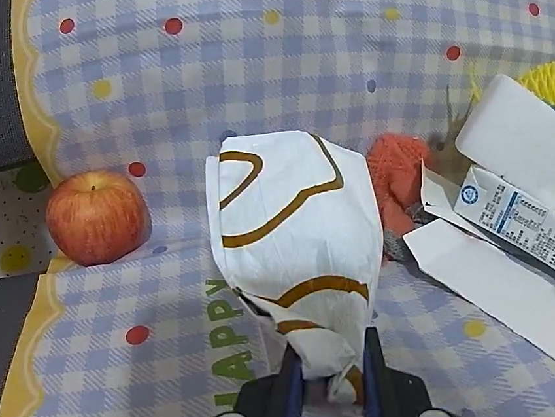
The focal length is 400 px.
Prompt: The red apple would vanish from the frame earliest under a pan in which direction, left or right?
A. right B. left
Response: A. right

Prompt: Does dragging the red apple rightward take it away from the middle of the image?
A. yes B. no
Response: B. no

